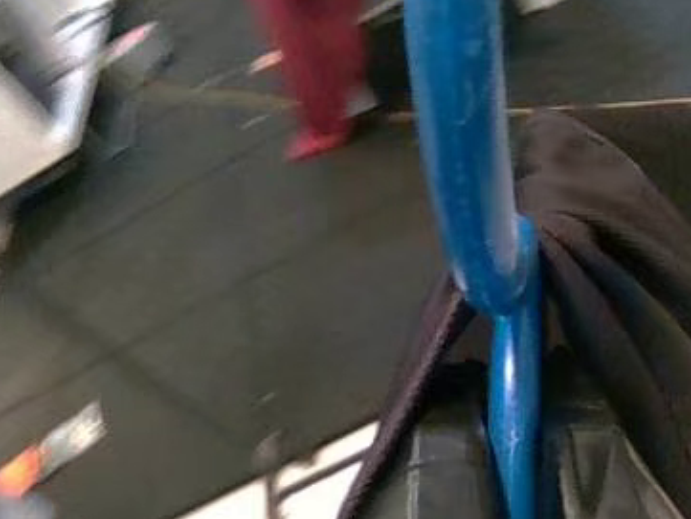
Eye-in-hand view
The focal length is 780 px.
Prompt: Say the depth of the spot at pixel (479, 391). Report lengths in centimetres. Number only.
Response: 8.0

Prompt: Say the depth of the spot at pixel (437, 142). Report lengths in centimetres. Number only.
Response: 6.2

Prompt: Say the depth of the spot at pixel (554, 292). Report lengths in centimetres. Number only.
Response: 9.3

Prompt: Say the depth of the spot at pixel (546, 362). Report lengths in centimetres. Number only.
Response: 8.4

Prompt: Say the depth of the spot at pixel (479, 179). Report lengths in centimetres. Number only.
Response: 6.3

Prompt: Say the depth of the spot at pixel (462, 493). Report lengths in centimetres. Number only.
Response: 6.9

